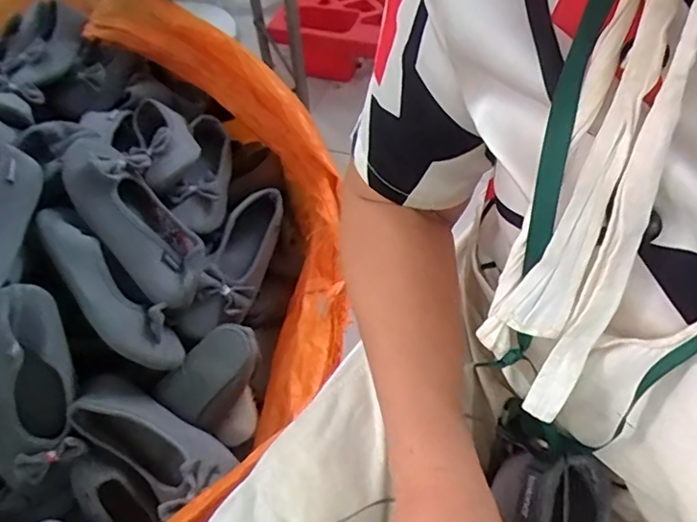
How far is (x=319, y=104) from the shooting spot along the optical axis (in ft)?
4.468

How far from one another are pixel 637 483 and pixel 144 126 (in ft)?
2.924

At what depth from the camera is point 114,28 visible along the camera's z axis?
41.66 inches

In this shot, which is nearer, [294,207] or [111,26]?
[294,207]

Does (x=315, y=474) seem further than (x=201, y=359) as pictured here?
No

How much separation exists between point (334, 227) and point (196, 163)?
22.9cm

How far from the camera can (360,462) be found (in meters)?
0.362

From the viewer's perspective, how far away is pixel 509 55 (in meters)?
0.220

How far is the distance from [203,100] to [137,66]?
0.410ft

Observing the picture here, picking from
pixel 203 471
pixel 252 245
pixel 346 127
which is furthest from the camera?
pixel 346 127

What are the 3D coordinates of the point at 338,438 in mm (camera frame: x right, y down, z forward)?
(-7, 121, 375)

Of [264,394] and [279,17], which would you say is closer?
[264,394]

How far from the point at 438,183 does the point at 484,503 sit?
0.599 ft

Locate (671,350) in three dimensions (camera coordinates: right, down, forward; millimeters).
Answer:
(134, 37, 227)

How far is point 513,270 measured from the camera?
0.791ft

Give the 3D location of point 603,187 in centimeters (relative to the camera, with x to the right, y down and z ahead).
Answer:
(9.8, -2.8, 21.1)

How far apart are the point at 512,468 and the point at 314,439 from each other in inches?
5.20

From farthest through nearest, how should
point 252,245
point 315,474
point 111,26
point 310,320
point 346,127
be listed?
point 346,127
point 111,26
point 252,245
point 310,320
point 315,474

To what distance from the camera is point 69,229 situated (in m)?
0.662

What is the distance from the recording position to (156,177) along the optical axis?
74.1 centimetres

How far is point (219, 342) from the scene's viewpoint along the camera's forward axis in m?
0.667

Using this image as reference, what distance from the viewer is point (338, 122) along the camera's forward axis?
1.438 metres

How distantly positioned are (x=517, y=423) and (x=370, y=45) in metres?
1.337
